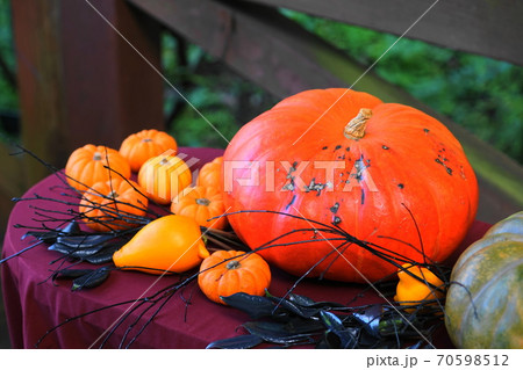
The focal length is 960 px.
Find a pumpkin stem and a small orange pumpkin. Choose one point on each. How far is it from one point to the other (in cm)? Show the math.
Pumpkin stem: at (358, 124), depth: about 113.1 cm
Small orange pumpkin: at (233, 274), depth: about 106.5 cm
Offset in the image plane: about 22.3 cm
Depth offset = 113.1 - 106.5 = 6.6 cm
Straight-line distance = sqrt(offset in the image plane^2 + depth offset^2) = sqrt(22.3^2 + 6.6^2) = 23.3 cm
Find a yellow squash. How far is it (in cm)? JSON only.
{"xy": [417, 287], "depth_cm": 103.5}
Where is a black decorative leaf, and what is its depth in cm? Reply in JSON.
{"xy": [276, 333], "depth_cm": 100.2}
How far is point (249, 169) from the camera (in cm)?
114.4
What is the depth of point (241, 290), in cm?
106.2
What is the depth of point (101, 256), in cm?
114.4
